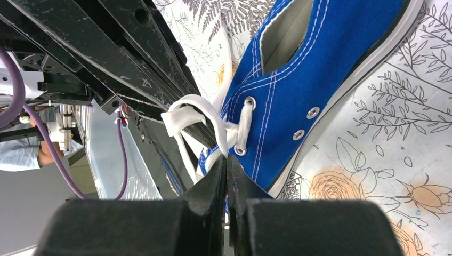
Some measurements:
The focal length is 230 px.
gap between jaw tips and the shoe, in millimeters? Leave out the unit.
87
